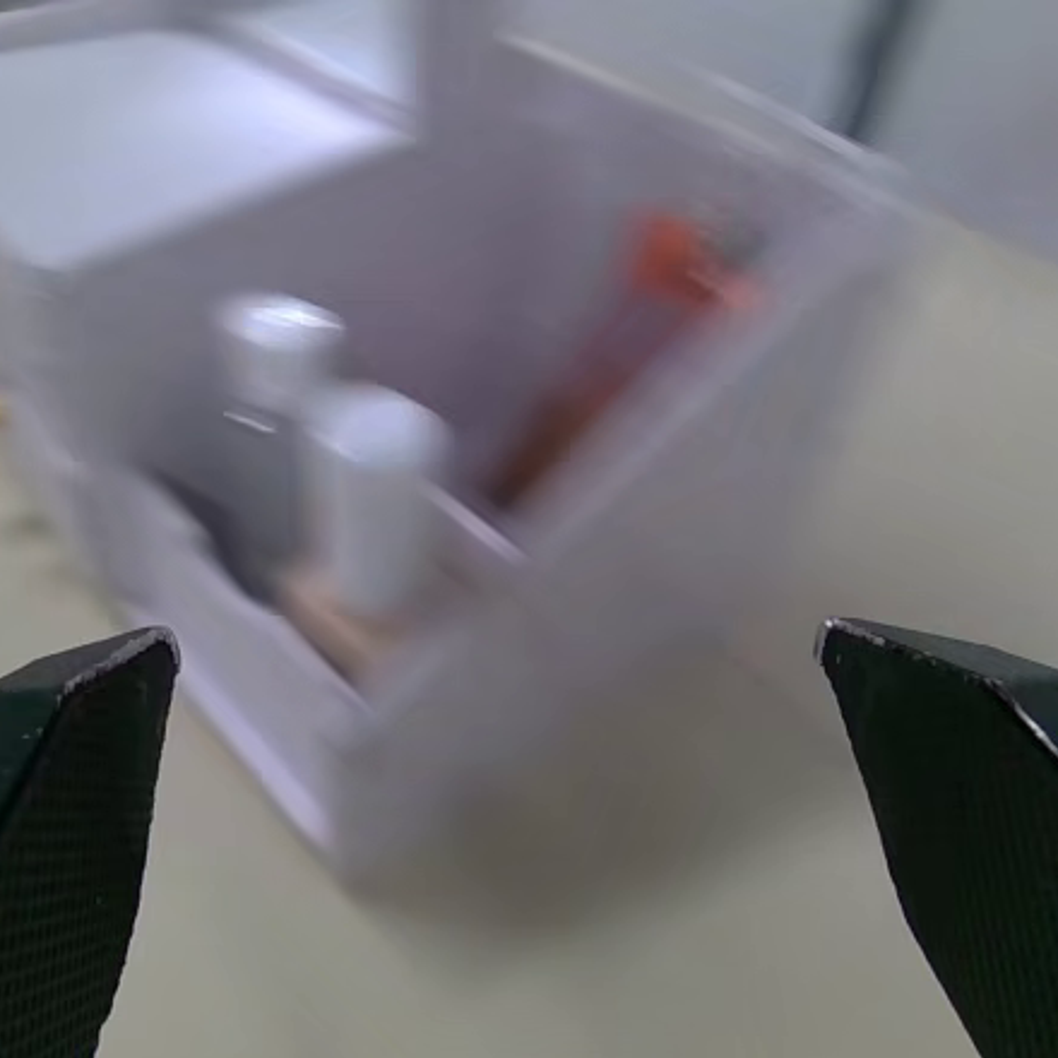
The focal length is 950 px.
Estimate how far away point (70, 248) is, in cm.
22.2
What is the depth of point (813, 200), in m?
0.243
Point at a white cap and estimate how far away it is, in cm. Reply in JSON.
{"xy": [284, 342], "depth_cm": 21.6}
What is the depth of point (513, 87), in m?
0.278
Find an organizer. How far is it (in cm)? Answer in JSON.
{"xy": [232, 162], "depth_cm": 25.8}
